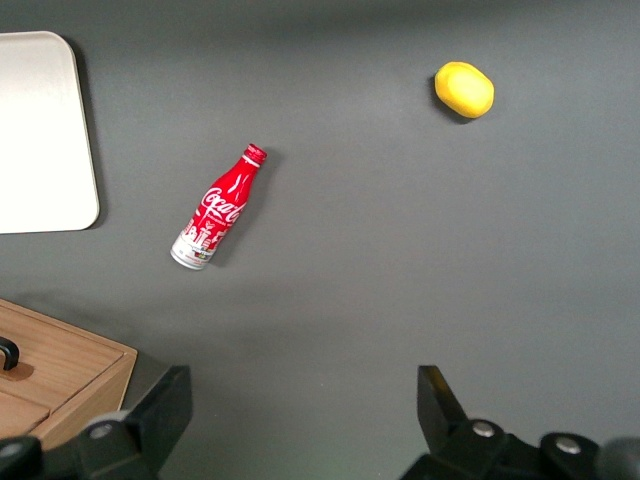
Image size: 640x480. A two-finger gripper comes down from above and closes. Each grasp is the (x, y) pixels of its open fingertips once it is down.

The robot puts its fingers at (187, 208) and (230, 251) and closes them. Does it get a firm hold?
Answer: Yes

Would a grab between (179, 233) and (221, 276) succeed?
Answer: No

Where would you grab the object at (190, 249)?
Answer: [[202, 191], [244, 220]]

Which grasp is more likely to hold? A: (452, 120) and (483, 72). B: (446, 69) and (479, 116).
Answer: A

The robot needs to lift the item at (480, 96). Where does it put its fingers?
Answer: [[444, 115], [478, 67]]

